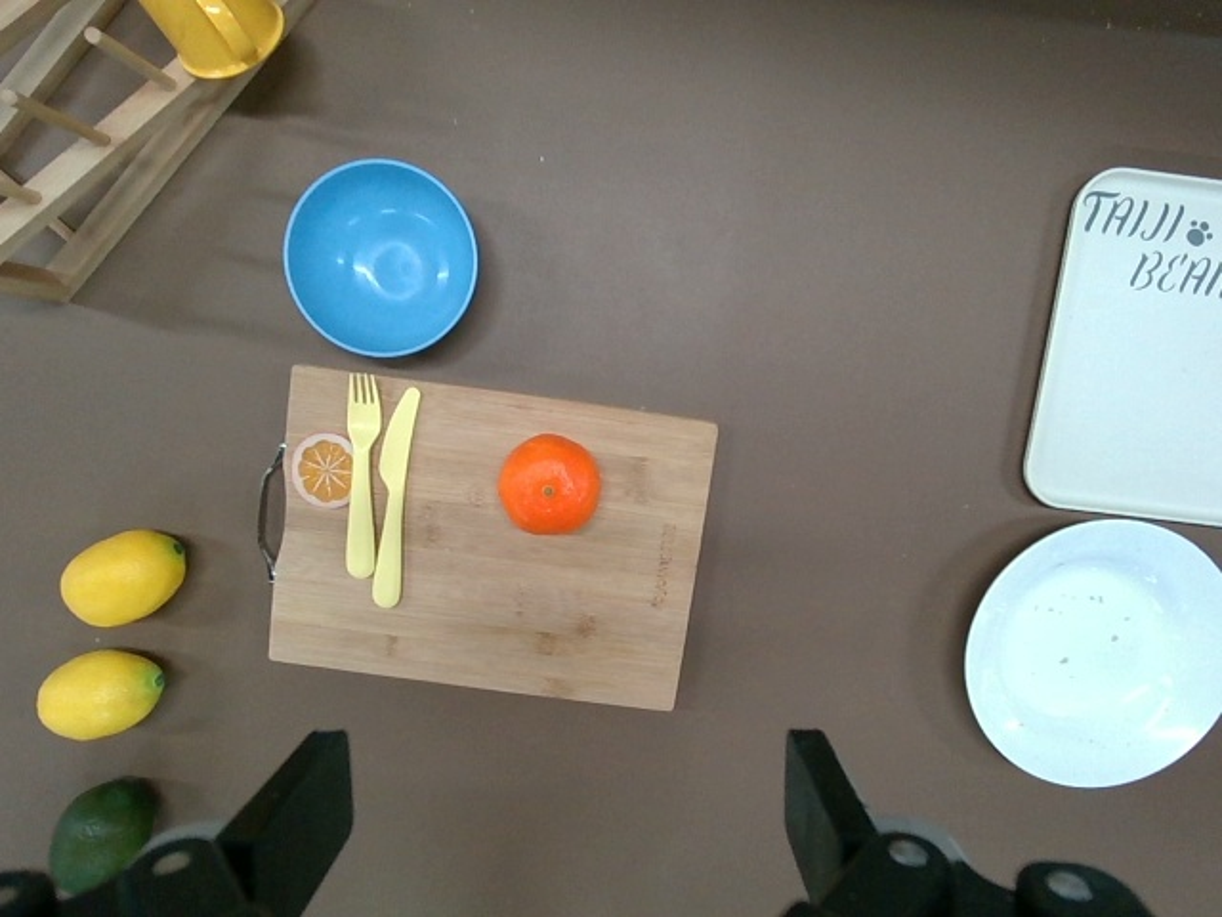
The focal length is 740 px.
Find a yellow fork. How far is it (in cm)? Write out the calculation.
Pixel: (363, 386)
Opposite edges: (362, 577), (365, 375)
Size in the image = √((365 − 362)² + (577 − 375)²) = 202 px
True size ≈ 15.7 cm
Depth = focal length × true size ÷ size in the image = 740 × 15.7 ÷ 202 = 57.5 cm
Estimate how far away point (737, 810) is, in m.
0.624
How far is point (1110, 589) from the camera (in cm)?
60.7
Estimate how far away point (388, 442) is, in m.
0.568
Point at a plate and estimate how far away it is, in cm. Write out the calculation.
Pixel: (1093, 669)
Opposite edges: (1093, 522), (1093, 786)
Size in the image = 786 − 522 = 264 px
True size ≈ 22.3 cm
Depth = focal length × true size ÷ size in the image = 740 × 22.3 ÷ 264 = 62.5 cm
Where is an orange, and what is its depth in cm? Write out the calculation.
Pixel: (548, 486)
Opposite edges: (499, 484), (600, 484)
Size in the image = 600 − 499 = 101 px
True size ≈ 7.2 cm
Depth = focal length × true size ÷ size in the image = 740 × 7.2 ÷ 101 = 52.8 cm
